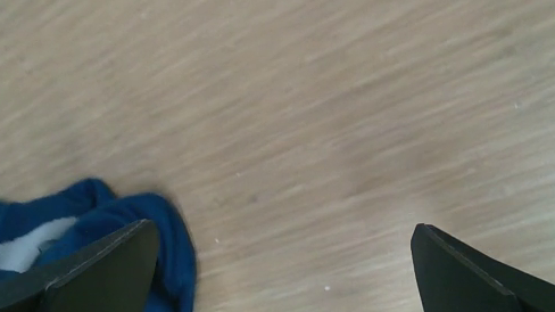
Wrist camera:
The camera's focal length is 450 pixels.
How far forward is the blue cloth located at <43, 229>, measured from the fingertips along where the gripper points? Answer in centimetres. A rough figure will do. 12cm
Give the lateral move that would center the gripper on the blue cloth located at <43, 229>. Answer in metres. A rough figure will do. Left: 0.20m
